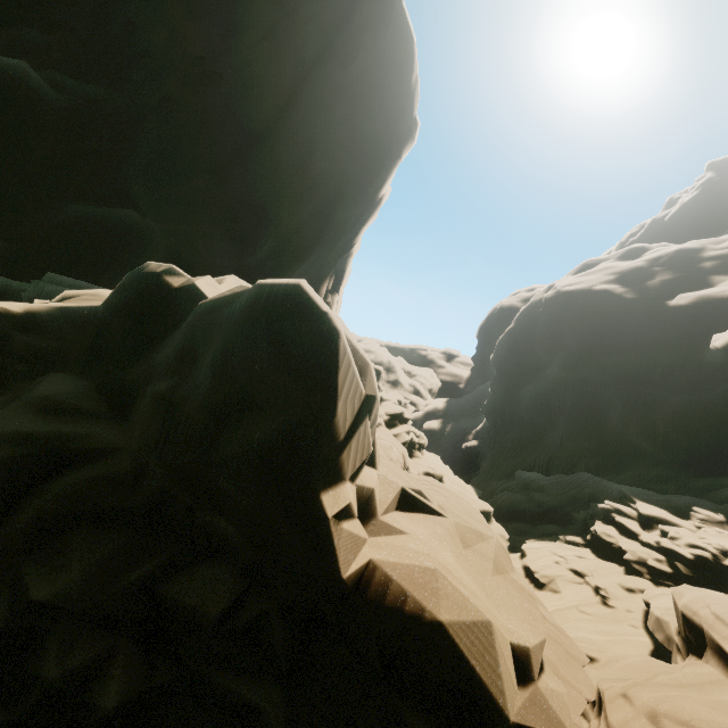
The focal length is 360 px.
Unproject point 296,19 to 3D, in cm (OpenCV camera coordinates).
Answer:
(-287, -1459, 1544)

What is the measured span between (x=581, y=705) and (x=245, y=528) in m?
6.15

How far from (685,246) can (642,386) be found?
2035cm

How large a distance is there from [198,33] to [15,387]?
18.5 metres

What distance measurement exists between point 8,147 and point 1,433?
50.4ft

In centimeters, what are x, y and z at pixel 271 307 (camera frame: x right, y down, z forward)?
(-63, -38, 248)

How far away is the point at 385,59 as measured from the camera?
17.2 metres

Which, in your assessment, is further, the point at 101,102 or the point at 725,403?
the point at 725,403

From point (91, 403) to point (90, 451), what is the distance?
2.63ft

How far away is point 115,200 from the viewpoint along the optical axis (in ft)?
51.7

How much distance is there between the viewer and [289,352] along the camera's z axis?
2.37 meters

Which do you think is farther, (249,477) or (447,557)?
(447,557)

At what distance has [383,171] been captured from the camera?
2048cm

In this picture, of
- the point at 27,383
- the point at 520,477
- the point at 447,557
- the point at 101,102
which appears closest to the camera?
the point at 447,557

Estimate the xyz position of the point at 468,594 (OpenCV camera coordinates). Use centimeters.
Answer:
(95, 211, 334)

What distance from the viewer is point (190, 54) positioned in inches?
639

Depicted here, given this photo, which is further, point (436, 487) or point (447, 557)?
point (436, 487)

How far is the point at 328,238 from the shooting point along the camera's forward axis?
2239 cm

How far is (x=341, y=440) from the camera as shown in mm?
2656

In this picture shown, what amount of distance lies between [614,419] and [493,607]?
117 feet

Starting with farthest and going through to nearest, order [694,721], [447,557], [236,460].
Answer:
[694,721] > [447,557] > [236,460]

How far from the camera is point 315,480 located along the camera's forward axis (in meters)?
2.60

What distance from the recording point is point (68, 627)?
10.1ft
